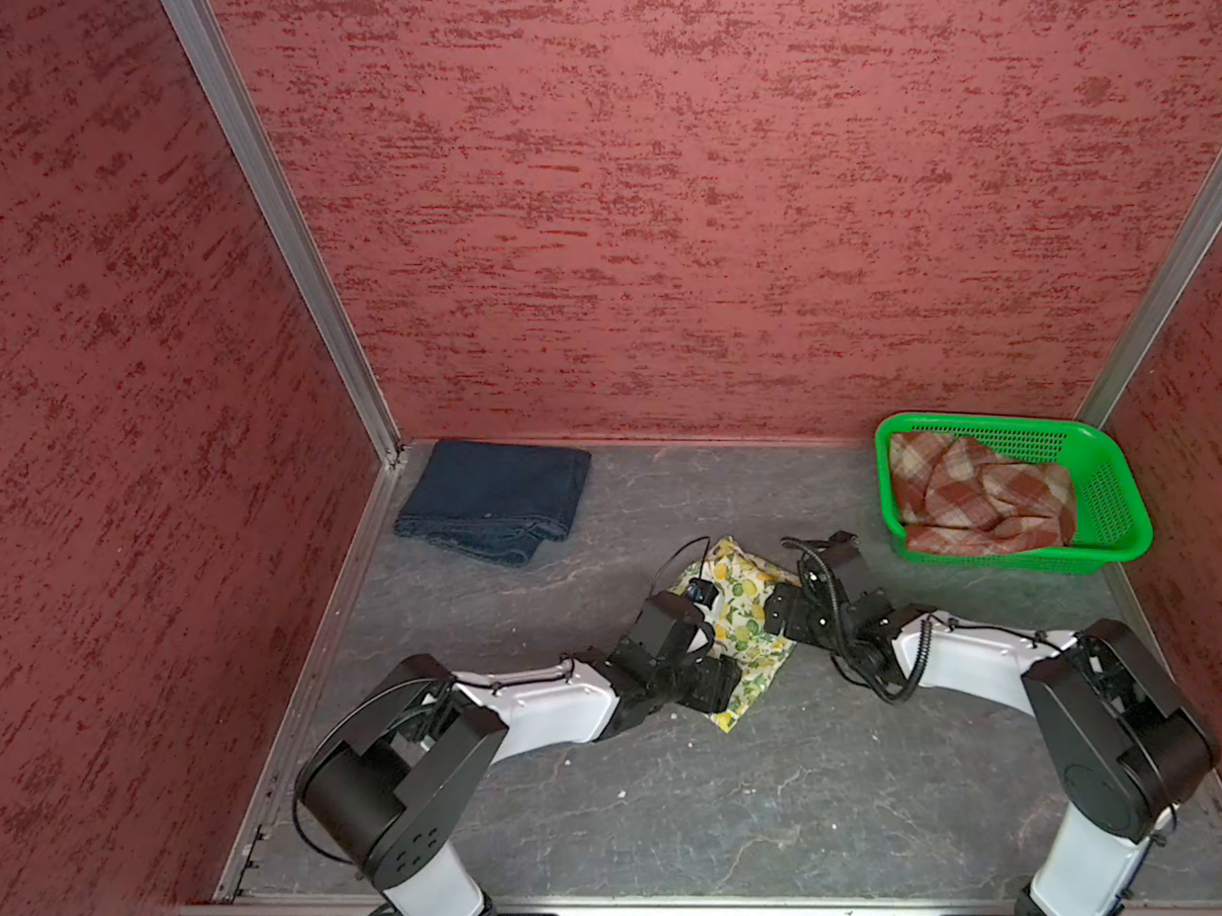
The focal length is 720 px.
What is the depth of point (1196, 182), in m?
0.929
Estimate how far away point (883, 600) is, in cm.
77.4
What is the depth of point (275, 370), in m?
0.945
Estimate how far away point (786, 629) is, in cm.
88.8
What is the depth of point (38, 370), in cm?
60.4
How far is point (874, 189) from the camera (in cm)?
92.0
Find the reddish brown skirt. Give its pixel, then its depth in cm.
(952, 497), 111.2 cm
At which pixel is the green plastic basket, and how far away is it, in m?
(1111, 518), 1.086 m
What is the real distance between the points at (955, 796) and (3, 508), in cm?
98.2
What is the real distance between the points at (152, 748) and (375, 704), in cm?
45.3
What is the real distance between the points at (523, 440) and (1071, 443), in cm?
90.9
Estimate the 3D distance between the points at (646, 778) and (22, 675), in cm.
60.0
